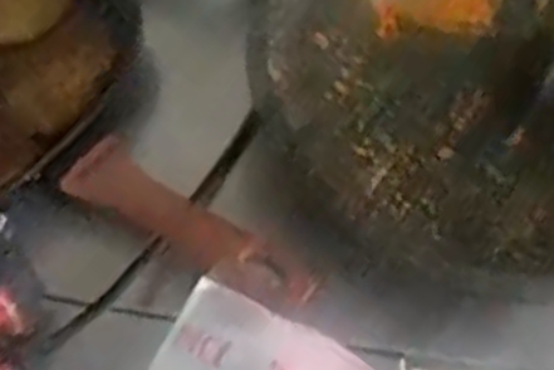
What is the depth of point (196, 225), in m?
0.58
